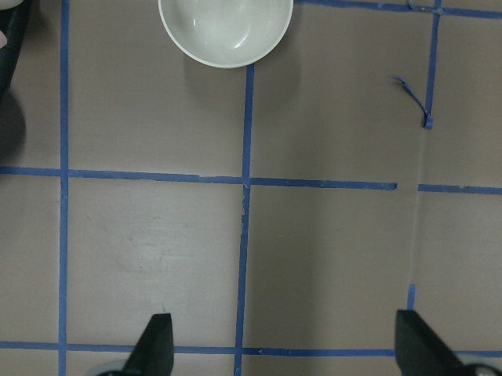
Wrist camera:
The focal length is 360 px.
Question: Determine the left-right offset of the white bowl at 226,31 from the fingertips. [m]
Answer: 0.05 metres left

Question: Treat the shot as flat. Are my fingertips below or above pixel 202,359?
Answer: above

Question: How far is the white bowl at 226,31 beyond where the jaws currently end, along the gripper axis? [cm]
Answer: 33 centimetres

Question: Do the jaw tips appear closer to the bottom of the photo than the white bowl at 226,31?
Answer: yes

